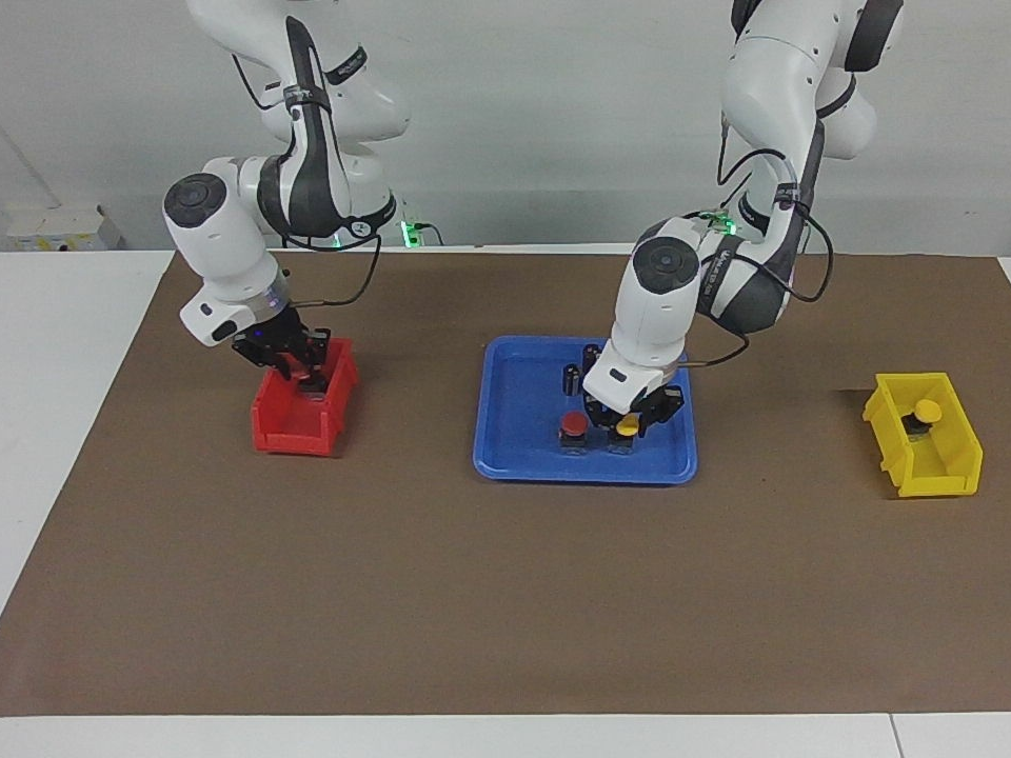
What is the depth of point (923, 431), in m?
0.981
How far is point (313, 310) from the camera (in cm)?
114.9
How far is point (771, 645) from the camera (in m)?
0.835
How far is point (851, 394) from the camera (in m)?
1.059
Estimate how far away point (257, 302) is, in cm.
80.3
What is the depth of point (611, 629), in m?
0.846
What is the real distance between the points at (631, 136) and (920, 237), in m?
1.054
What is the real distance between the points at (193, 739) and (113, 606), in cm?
21.7
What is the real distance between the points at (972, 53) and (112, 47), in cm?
207.2
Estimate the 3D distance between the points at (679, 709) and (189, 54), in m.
1.735
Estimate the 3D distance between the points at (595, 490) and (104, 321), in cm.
89.9
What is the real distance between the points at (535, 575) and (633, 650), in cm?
16.0
